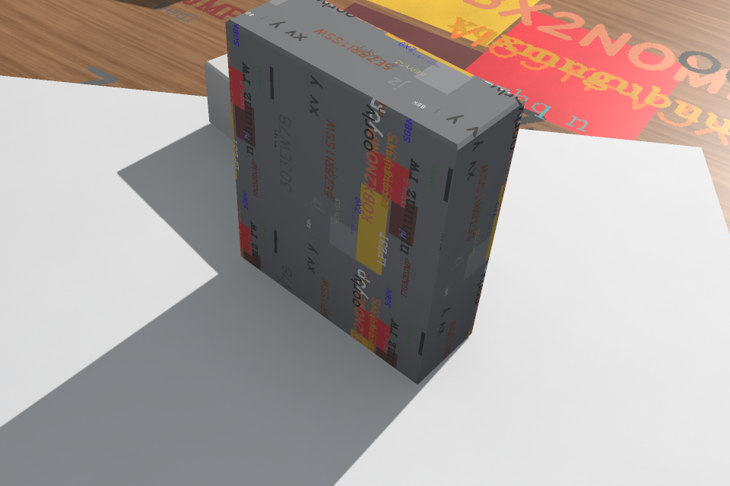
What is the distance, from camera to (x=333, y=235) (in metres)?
0.221

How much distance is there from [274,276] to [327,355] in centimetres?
3.2

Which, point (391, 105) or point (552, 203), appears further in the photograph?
point (552, 203)

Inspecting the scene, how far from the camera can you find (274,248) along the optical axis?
24.6 cm

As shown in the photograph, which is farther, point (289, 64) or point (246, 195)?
point (246, 195)

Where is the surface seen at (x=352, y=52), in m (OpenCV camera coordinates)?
(-0.003, -0.045, 0.197)

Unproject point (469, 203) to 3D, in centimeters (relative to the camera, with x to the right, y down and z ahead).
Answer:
(2.4, -0.9, 19.3)

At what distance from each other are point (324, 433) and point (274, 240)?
5.9 centimetres

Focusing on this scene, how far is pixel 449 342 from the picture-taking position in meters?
0.233

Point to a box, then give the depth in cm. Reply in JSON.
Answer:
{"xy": [366, 175], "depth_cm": 19.8}

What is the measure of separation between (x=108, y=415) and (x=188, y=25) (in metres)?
0.205

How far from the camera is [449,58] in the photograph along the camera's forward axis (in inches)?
14.12

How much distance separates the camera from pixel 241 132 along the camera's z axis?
0.226m

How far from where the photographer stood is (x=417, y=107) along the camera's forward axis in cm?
18.2

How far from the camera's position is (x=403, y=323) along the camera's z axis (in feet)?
0.721

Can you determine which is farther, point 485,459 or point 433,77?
point 485,459

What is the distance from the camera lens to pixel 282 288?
255 millimetres

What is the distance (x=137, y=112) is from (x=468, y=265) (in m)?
0.162
